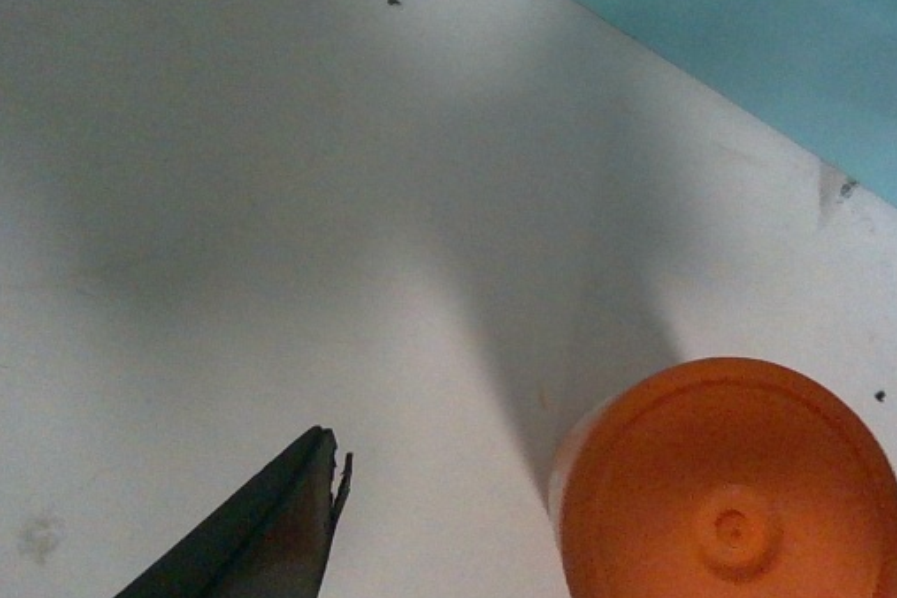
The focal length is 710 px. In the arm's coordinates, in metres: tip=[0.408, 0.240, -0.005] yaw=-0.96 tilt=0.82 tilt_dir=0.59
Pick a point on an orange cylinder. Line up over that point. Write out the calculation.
Orange cylinder: pixel (728, 524)
Spot straight below the gripper: (590, 433)
Gap right in the image ≈ 0.017 m
Gap up in the image ≈ -0.012 m
Image right, in the arm's axes = (cos(yaw), sin(yaw)) = (cos(-0.96), sin(-0.96)) = (0.574, -0.819)
Image up, in the arm's axes = (-sin(yaw), cos(yaw)) = (0.819, 0.574)
Move = gap right * image right + gap up * image up = 0.017 * (0.574, -0.819) + (-0.012) * (0.819, 0.574) = (0.000, -0.021) m
New position = tip + move = (0.408, 0.240) + (0.000, -0.021) = (0.408, 0.219) m
Length of the move = sqrt(0.000^2 + (-0.021)^2) = 0.021 m
Lined up to begin with (within 0.02 m)? 0.021 >= 0.02, so no
